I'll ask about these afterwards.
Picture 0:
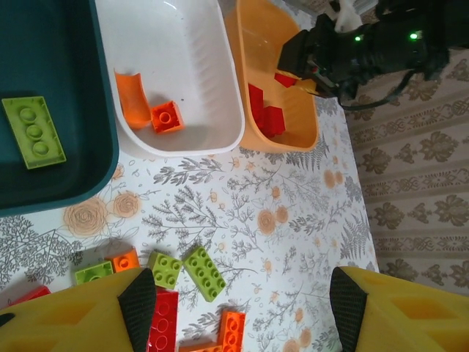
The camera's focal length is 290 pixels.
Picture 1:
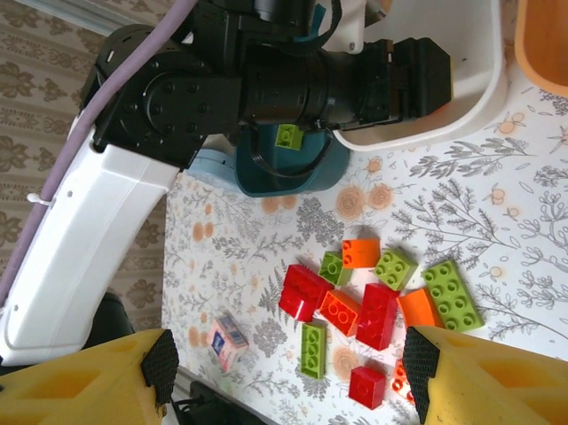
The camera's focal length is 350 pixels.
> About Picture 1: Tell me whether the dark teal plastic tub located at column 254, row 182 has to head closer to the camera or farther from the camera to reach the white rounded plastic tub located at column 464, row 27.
Closer
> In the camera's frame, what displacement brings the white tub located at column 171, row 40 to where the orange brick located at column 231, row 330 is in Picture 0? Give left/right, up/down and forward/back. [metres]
0.084 m right, 0.380 m down, 0.036 m back
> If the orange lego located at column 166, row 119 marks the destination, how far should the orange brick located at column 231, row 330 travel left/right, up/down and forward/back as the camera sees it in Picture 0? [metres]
0.078 m left, 0.261 m up, 0.013 m back
